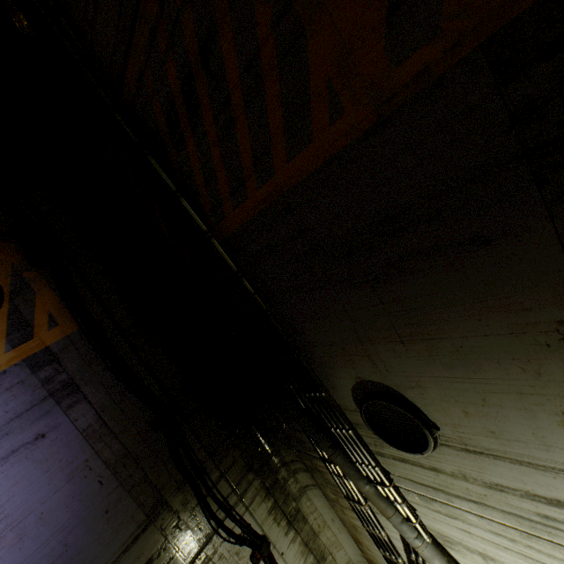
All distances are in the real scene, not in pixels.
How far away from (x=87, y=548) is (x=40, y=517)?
749 millimetres

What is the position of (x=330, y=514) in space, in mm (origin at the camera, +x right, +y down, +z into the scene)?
(980, 4738, 5754)

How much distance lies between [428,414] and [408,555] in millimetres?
3626

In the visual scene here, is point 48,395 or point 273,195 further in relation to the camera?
point 48,395

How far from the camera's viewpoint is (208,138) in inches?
111

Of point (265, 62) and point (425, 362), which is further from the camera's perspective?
point (425, 362)

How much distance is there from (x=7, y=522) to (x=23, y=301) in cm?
262

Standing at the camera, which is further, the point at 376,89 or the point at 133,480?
the point at 133,480

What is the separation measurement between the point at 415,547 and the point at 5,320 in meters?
6.10

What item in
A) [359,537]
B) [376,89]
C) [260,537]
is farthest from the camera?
[359,537]

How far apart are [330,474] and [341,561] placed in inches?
108

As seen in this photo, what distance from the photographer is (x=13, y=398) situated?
11.7 feet

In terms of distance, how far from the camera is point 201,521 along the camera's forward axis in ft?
14.9

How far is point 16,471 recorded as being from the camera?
3443 mm

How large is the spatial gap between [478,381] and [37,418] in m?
5.04

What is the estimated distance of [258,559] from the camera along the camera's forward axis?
488 centimetres

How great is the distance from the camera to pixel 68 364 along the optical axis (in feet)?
13.0

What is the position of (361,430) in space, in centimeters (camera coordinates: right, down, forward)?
(103, 191, 363)

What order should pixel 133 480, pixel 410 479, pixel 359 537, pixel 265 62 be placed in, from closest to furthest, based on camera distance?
pixel 265 62, pixel 410 479, pixel 133 480, pixel 359 537

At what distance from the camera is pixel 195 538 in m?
4.43

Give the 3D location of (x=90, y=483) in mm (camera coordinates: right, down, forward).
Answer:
(-2602, 2734, 3828)

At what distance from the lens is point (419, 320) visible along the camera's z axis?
7.59ft

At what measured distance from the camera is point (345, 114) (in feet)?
6.24
